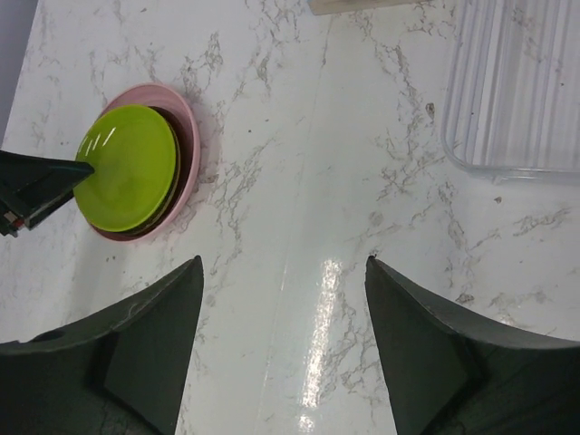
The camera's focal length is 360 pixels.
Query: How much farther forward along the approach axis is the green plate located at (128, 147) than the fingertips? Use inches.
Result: 10.5
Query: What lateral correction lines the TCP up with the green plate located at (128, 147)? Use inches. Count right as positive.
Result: -7.6
